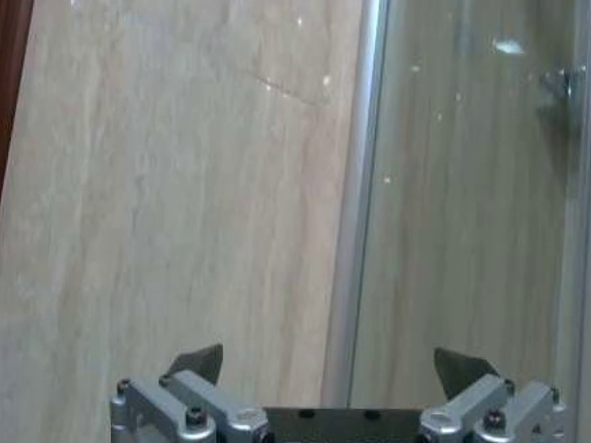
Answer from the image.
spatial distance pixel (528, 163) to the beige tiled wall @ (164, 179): 0.97 m.
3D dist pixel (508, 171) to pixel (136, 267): 0.91 m.
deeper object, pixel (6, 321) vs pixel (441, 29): Pixel (441, 29).
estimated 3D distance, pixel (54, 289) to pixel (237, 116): 0.30 m.
